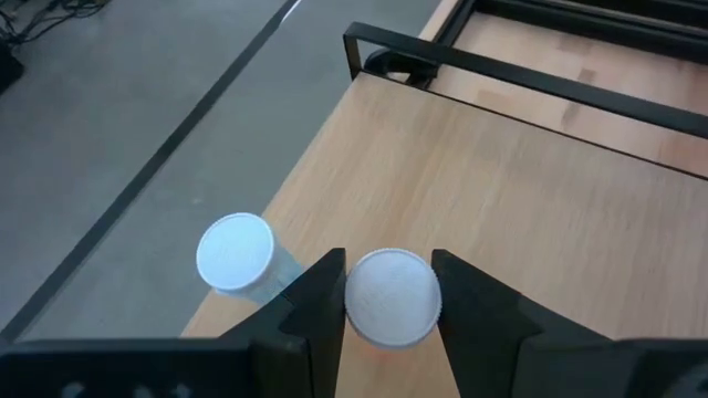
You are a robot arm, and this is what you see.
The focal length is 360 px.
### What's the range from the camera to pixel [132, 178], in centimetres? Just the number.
145.2

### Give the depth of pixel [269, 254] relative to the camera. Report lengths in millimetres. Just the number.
114

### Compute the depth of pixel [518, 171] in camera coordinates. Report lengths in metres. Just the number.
0.181

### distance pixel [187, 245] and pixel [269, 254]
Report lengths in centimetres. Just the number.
132.0

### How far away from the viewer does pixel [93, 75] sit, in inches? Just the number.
68.9

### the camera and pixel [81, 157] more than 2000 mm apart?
no

